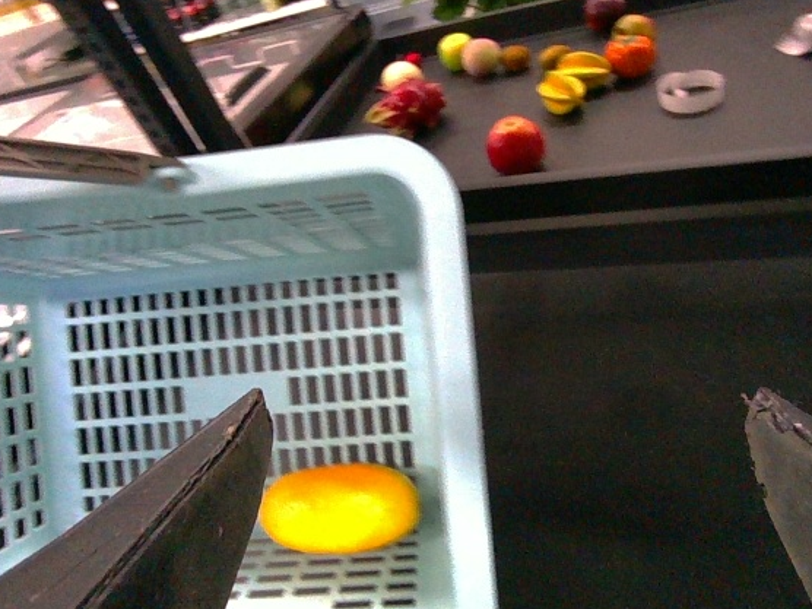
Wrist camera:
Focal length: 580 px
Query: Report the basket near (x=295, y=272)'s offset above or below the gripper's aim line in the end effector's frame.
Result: Down: 150mm
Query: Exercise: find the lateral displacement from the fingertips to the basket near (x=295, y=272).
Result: Left: 123mm
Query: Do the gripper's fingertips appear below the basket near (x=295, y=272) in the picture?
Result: Yes
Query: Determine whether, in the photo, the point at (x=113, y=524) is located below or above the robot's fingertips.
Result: Below
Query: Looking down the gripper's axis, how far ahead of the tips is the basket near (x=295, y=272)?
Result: 304mm
